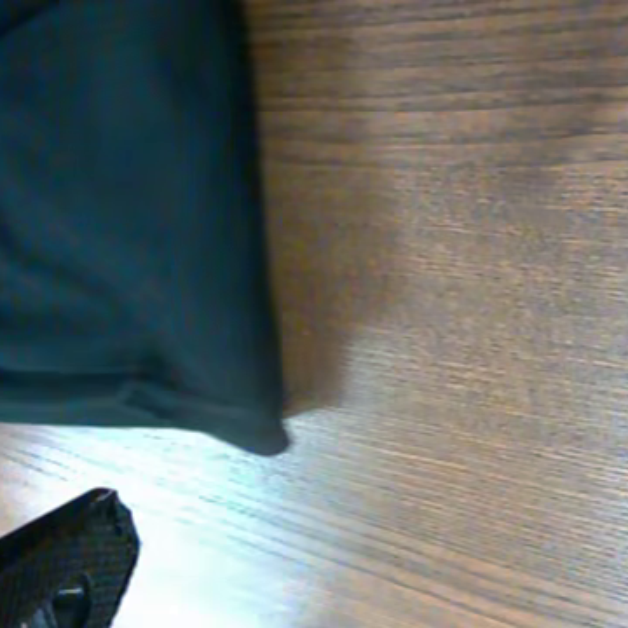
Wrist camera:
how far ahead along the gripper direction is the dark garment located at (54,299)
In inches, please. 5.1 in
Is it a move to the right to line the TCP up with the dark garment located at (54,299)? no
